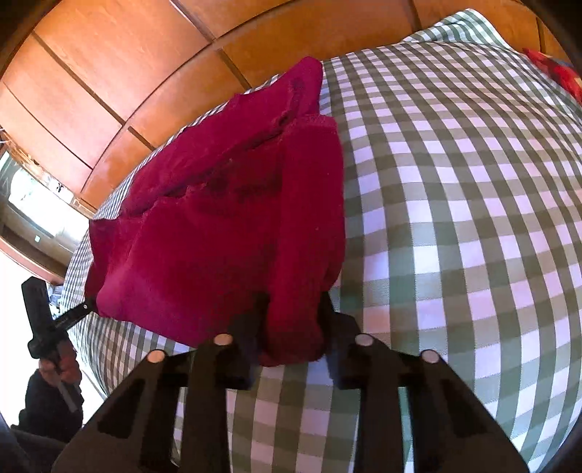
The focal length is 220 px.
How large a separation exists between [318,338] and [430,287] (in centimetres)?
6.0

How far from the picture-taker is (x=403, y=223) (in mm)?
112

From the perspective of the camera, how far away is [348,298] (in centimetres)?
11.2

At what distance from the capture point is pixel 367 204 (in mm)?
129

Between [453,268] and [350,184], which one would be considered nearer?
[453,268]

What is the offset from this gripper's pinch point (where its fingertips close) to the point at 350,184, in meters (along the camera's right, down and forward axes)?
(0.039, -0.076, 0.012)

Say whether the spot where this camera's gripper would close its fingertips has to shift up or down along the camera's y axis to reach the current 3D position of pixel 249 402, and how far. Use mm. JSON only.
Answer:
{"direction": "down", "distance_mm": 59}

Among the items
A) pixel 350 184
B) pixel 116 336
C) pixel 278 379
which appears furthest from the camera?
pixel 116 336

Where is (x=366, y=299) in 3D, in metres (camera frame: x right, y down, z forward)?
(0.039, 0.029, 0.106)

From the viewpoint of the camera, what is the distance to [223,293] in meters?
0.131

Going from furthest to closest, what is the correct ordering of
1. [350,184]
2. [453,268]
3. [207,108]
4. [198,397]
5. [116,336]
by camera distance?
[207,108], [116,336], [350,184], [453,268], [198,397]

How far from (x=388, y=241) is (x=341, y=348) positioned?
65 millimetres

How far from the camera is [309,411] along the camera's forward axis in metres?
0.093

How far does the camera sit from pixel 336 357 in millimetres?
70

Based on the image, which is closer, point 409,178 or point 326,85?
point 409,178

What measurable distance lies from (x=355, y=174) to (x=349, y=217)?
0.035 m

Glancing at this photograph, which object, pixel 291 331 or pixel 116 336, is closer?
pixel 291 331

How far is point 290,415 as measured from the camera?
9.5cm

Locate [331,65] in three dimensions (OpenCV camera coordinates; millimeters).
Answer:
(63, -271, 254)

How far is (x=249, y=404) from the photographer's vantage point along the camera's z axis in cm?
10.7

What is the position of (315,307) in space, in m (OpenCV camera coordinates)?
(0.011, 0.029, 0.097)

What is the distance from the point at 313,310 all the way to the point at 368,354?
33mm

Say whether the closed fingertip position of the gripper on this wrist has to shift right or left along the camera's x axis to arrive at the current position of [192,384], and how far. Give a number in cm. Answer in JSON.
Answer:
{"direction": "left", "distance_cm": 3.1}

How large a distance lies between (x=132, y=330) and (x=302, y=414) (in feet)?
0.683

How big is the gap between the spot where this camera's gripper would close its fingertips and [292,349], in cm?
4.0

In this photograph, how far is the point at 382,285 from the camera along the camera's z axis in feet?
0.343

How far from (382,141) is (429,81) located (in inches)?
5.00
